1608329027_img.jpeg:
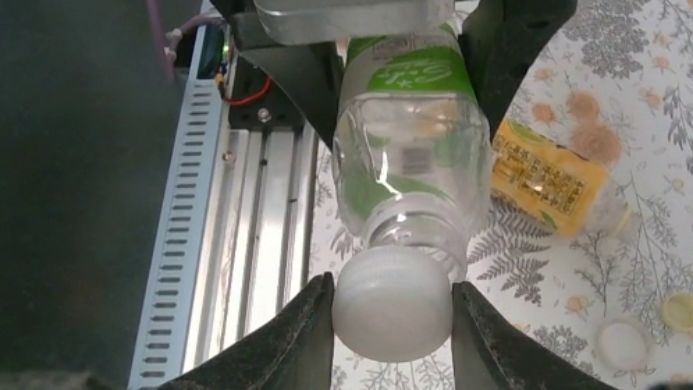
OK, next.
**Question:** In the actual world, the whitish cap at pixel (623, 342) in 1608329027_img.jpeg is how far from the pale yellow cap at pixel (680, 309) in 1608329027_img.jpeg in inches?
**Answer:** about 2.2 inches

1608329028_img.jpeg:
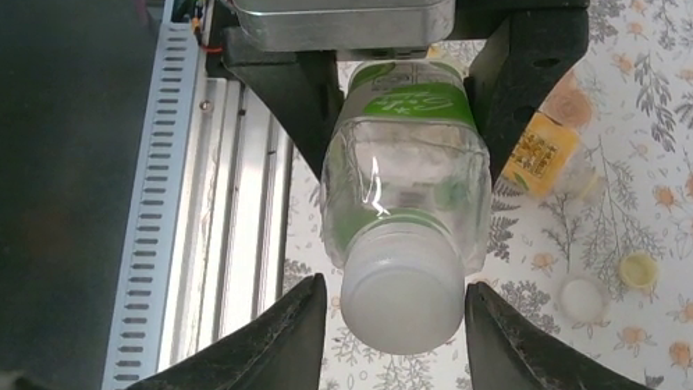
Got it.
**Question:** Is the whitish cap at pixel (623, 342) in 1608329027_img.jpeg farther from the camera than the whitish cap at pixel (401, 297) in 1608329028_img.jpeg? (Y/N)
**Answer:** Y

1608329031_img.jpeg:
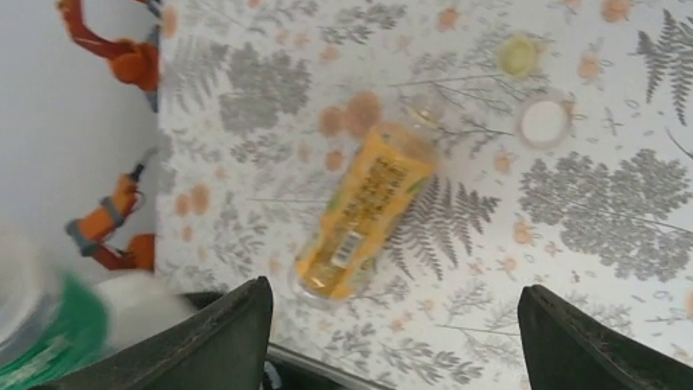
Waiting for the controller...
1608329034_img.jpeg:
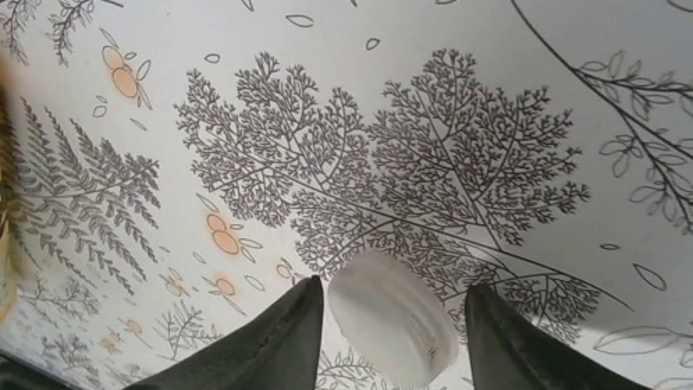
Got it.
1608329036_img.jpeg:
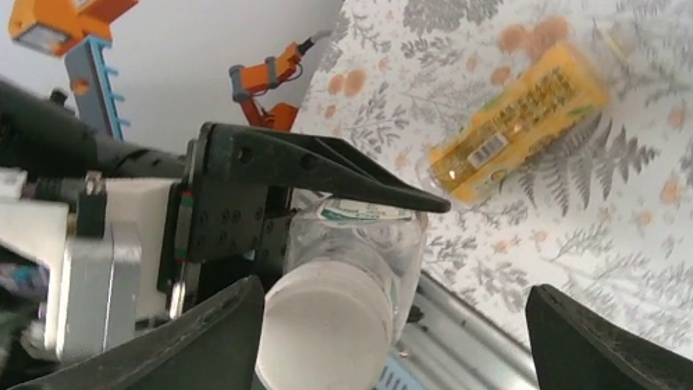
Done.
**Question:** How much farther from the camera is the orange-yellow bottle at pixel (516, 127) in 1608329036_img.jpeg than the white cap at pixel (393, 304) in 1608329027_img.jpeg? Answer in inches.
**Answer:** 12.4 inches

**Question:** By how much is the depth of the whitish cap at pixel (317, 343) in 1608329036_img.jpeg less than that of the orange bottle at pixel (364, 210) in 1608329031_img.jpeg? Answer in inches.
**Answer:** 11.7 inches

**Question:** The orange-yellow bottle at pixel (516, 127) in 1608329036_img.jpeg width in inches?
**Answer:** about 2.2 inches

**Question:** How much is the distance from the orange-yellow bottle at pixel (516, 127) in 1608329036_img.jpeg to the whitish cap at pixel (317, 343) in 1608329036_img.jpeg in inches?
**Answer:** about 13.4 inches

